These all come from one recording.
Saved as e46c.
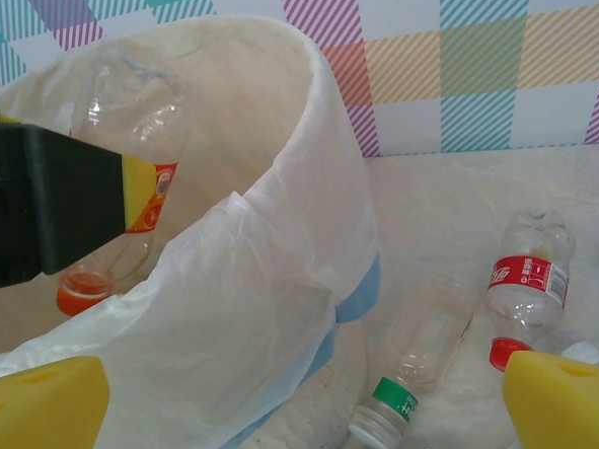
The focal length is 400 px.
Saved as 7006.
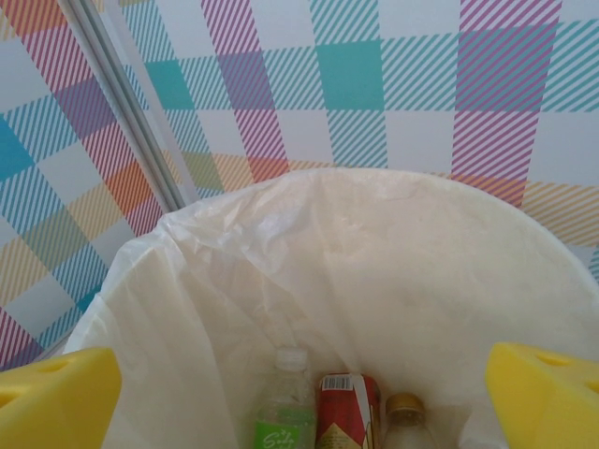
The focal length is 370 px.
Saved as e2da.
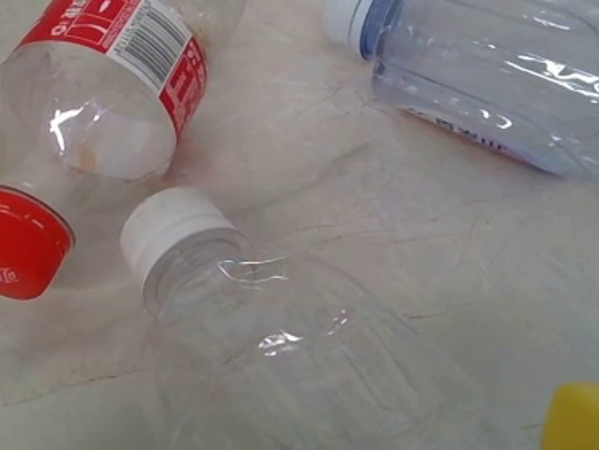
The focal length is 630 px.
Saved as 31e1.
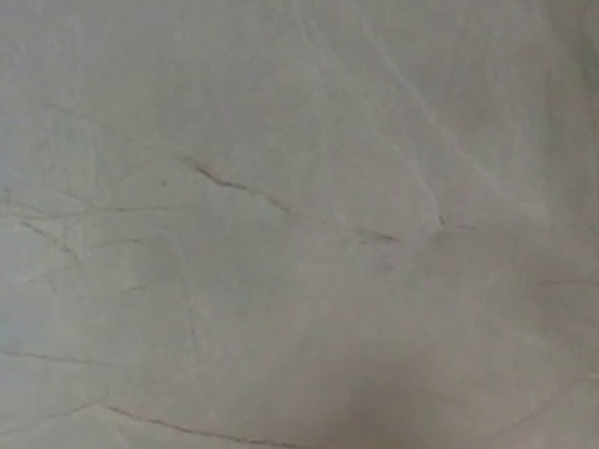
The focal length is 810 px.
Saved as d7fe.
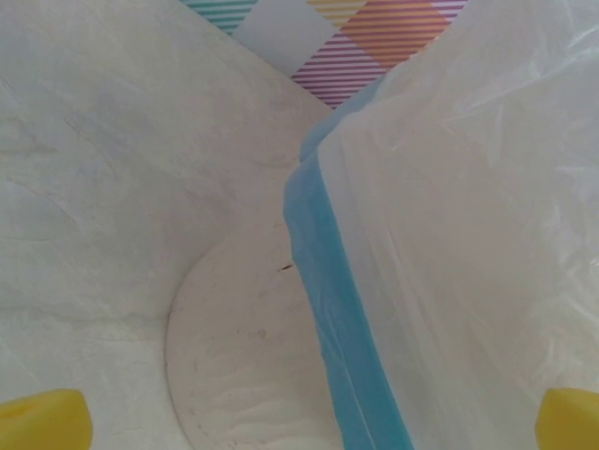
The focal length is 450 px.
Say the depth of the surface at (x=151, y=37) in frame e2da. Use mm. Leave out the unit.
187

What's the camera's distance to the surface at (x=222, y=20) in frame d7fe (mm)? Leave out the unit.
503

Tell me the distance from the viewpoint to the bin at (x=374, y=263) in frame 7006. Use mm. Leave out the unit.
326

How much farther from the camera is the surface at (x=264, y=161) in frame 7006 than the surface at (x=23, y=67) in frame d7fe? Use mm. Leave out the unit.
324

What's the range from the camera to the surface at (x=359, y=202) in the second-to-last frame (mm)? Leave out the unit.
180

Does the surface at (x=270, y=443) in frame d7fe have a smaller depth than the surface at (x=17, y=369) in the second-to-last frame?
No.

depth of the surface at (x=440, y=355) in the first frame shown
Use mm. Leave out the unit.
369

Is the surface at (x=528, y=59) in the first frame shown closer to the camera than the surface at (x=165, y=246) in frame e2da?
No.

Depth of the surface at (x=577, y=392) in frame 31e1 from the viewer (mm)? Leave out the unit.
182

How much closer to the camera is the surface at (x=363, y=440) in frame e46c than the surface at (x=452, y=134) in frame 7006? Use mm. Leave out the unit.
147

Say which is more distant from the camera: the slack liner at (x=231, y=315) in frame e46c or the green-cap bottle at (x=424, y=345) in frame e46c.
green-cap bottle

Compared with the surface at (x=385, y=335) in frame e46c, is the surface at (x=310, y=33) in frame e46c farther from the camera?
Yes.

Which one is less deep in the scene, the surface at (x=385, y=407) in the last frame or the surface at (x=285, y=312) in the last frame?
surface at (x=385, y=407) in the last frame

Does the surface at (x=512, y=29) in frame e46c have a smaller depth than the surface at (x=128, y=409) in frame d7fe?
No.

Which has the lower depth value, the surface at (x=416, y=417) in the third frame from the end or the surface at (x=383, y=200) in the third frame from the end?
surface at (x=416, y=417) in the third frame from the end

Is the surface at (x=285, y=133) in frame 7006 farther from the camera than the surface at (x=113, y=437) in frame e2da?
Yes.

